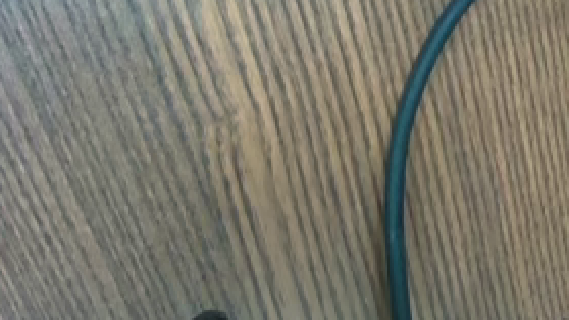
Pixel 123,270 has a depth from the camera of 0.141 m.
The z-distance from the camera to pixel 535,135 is 0.143 m.
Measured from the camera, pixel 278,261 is 0.144 m away.
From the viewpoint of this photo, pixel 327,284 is 0.146 m away.
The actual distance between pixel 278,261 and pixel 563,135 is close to 0.070 m.
